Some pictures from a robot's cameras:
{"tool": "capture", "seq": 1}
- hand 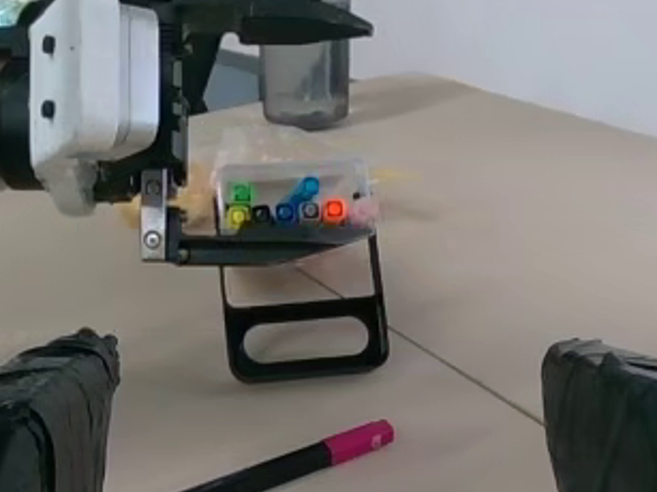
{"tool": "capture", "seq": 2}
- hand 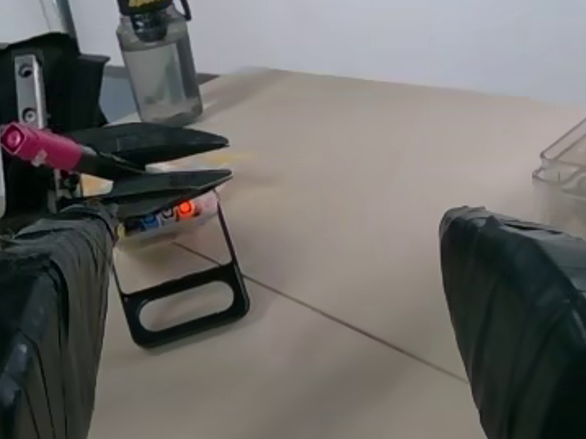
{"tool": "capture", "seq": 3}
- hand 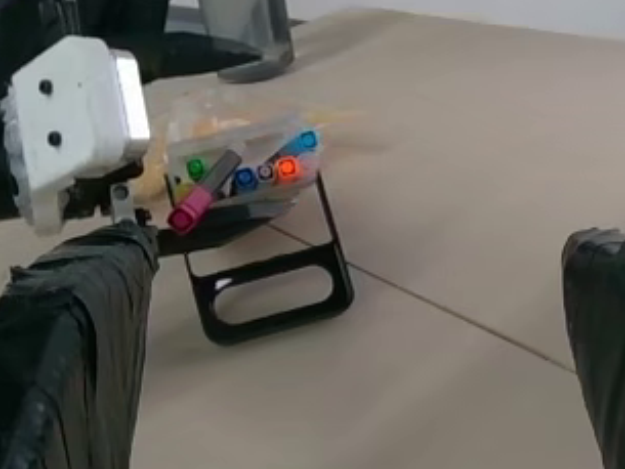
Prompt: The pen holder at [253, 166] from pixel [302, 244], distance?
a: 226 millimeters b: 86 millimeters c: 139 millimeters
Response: b

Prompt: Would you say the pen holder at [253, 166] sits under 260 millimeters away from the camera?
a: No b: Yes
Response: a

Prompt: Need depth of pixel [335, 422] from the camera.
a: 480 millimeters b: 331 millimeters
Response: b

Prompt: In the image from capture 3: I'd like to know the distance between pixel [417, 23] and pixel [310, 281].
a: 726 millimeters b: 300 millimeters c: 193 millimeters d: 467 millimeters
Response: d

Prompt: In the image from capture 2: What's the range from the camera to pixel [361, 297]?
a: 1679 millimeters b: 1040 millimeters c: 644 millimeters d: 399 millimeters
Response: d

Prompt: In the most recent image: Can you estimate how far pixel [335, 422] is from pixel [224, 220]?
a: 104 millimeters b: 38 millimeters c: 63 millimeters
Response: a

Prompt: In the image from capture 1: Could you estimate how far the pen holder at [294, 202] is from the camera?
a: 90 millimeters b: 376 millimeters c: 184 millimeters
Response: b

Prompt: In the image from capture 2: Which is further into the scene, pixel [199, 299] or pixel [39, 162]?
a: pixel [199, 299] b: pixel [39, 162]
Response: a

